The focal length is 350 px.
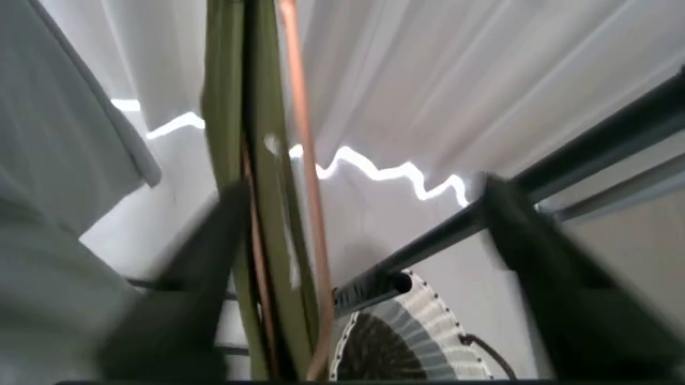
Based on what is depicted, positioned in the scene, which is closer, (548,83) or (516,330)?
(548,83)

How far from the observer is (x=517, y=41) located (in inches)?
31.72

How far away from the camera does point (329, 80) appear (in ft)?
3.12

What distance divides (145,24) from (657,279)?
62.39 inches

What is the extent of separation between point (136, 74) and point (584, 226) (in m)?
1.59

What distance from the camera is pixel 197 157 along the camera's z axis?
117.6 cm

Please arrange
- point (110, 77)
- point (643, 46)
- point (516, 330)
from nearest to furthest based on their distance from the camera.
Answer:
point (643, 46)
point (110, 77)
point (516, 330)

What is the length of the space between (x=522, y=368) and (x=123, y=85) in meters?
1.68

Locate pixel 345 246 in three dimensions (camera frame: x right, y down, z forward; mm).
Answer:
(20, 192, 1235)

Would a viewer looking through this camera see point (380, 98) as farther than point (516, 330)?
No

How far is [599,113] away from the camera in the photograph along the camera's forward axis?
1004mm

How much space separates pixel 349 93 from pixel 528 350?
115.3cm

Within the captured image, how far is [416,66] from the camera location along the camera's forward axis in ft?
2.92

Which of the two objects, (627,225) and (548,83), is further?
(627,225)

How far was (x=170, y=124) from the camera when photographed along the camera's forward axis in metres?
1.19

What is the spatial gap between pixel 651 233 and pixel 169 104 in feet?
5.16

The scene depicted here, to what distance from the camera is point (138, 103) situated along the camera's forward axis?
3.653 ft

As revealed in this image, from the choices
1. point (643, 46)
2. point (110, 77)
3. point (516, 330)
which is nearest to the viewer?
point (643, 46)

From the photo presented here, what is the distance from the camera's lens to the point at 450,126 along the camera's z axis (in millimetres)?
1104

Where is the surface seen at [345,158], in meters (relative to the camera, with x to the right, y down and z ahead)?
(0.022, -0.132, 1.325)

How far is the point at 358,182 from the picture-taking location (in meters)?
1.38

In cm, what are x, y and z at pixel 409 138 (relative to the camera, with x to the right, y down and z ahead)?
(23.8, -18.6, 117.2)

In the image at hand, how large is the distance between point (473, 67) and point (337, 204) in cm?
66.2
